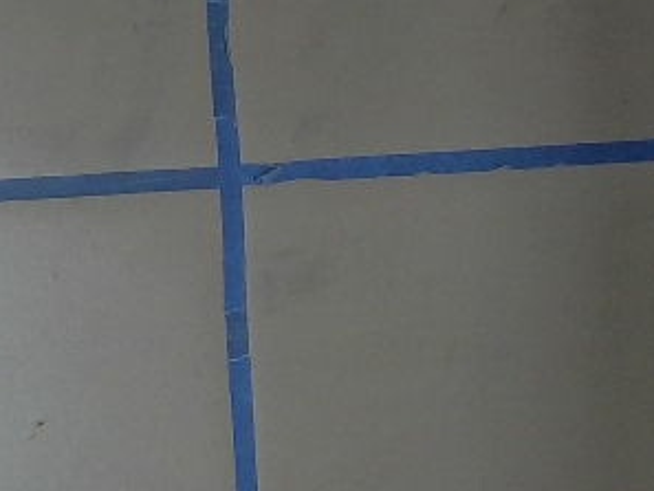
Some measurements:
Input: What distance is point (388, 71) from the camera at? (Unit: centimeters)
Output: approx. 45.1 cm
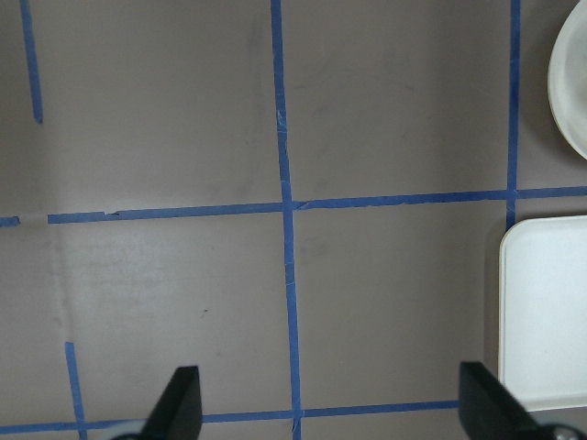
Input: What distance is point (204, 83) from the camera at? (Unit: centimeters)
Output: approx. 42.5 cm
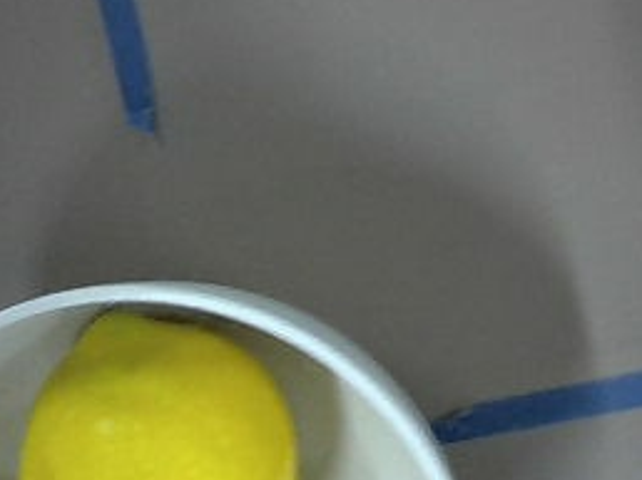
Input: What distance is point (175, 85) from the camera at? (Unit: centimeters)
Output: approx. 31.4 cm
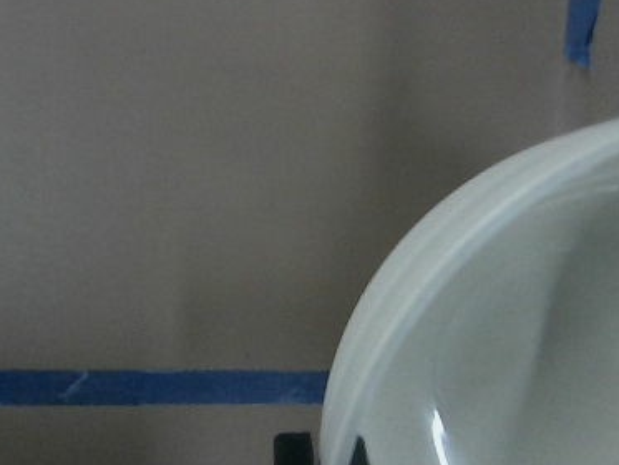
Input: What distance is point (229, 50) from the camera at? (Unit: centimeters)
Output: approx. 19.0 cm
